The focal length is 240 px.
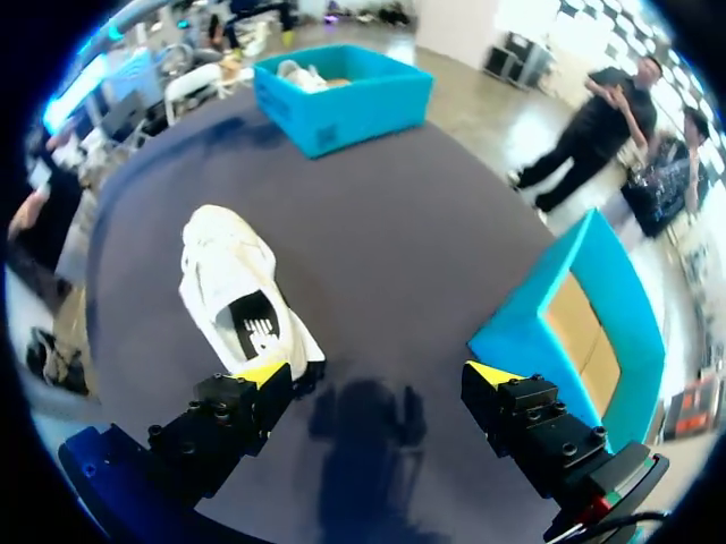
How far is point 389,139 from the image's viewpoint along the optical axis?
44.9cm

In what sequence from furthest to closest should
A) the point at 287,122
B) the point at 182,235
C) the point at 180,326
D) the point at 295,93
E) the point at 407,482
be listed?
1. the point at 287,122
2. the point at 182,235
3. the point at 295,93
4. the point at 180,326
5. the point at 407,482

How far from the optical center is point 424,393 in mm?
268

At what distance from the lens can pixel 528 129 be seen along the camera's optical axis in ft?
7.64

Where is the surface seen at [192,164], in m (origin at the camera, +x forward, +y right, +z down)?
(0.375, -0.427, -0.261)

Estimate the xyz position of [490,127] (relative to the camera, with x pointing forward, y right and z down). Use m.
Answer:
(2.078, 1.255, -1.702)

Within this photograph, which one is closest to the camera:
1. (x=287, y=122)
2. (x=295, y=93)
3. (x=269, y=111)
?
(x=295, y=93)

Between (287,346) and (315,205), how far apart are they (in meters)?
0.24

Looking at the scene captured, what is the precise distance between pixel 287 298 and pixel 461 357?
0.24 metres

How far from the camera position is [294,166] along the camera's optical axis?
0.39 metres

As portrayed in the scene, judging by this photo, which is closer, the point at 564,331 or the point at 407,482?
the point at 407,482

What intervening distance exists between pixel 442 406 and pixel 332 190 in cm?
36.2

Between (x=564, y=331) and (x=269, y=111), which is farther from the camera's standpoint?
(x=269, y=111)

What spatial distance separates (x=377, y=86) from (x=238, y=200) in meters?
0.32

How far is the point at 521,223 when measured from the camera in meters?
0.41

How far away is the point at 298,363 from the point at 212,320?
9.5 centimetres

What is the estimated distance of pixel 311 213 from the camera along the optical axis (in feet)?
1.15

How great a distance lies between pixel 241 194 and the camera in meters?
0.35

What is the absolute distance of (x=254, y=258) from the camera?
23.3cm

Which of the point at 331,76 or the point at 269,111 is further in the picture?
the point at 331,76

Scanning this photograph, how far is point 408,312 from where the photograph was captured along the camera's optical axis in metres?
0.31

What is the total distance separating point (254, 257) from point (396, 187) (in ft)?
0.87

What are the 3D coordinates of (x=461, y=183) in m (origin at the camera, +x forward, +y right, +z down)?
(0.422, 0.161, -0.187)
